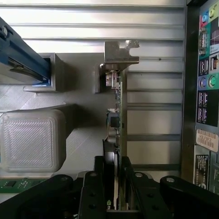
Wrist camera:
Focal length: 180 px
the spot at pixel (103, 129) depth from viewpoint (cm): 22.1
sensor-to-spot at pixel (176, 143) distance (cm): 23.6
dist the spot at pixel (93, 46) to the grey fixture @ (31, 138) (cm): 17.3
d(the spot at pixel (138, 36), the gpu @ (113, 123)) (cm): 13.1
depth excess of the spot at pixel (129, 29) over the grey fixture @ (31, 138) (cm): 14.9
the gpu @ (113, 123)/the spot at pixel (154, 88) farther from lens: spot at pixel (154, 88)
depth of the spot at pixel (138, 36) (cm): 22.7
